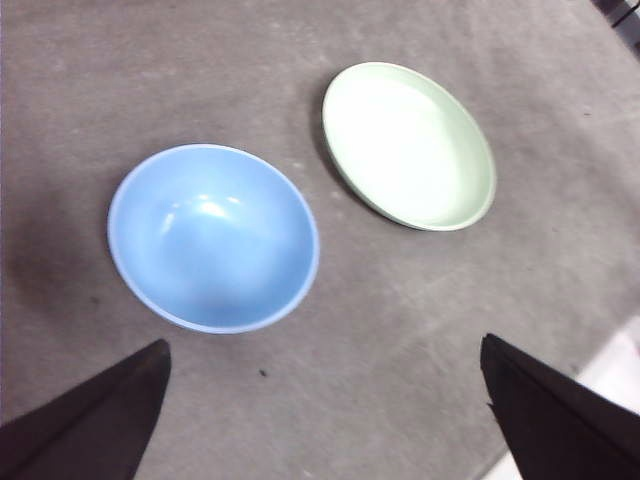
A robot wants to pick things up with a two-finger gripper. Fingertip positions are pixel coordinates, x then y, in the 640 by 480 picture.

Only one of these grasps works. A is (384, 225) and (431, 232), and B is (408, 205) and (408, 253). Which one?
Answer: B

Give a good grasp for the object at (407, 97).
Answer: [[416, 205], [421, 246]]

